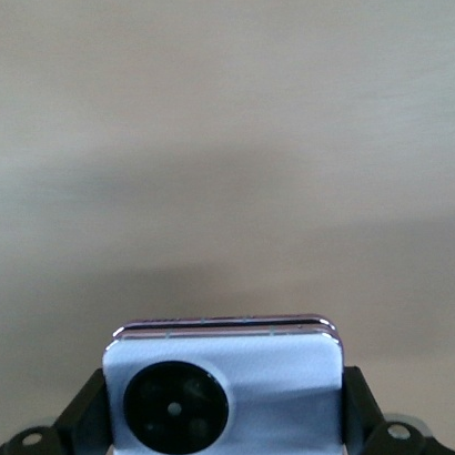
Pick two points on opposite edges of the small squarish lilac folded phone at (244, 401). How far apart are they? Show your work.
True span: about 7.3 cm
Endpoints: (110, 401), (340, 401)
Apparent span = 340 - 110 = 230 px
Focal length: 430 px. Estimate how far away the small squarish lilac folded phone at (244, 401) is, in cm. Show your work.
Distance from the camera = focal length * true span / apparent span = 430 * 7.3 / 230 = 13.6 cm
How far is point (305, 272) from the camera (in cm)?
26.9
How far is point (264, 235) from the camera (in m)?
0.266
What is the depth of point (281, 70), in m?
0.247
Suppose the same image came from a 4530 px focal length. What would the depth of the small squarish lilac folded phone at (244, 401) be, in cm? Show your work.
Distance from the camera = focal length * true span / apparent span = 4530 * 7.3 / 230 = 143.8 cm
